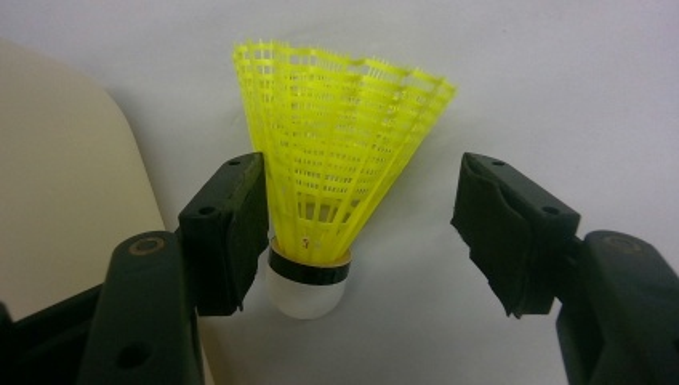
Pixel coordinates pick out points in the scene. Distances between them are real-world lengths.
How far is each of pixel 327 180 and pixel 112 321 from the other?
0.057 meters

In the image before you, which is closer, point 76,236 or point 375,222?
point 76,236

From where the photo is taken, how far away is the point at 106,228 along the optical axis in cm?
9.5

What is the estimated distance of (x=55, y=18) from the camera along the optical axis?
5.35 inches

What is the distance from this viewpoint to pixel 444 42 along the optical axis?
121mm

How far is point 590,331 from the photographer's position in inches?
2.47

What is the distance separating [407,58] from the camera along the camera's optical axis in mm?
123

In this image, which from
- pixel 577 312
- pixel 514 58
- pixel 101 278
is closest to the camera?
pixel 577 312

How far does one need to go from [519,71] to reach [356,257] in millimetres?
87

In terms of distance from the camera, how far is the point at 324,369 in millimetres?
132

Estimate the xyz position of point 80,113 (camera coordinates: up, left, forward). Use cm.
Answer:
(2.3, 7.6, 10.1)

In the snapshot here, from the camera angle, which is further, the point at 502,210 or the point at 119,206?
the point at 119,206

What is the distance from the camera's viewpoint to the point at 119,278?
6.0 cm

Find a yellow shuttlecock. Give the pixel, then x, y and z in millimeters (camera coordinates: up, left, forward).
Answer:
(337, 183), at (3, 1, 95)

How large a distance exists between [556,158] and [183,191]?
0.136 m

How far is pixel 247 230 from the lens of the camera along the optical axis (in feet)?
0.273

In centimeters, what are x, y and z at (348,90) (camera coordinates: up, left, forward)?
(2.7, -0.2, 9.1)

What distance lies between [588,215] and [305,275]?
0.099m
